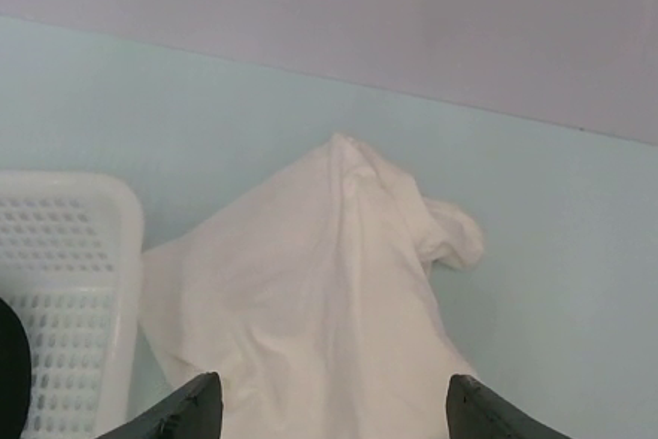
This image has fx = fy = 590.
Question: In photo terms, if a rope tied to the basket near x=49, y=197 is pulled rightwards, does the basket near x=49, y=197 move toward the centre or away from the centre?
Options: toward the centre | away from the centre
Answer: toward the centre

Question: If I add a logo on one half, which half keeps it off the part of the basket near x=49, y=197, right or left?
Options: left | right
Answer: right

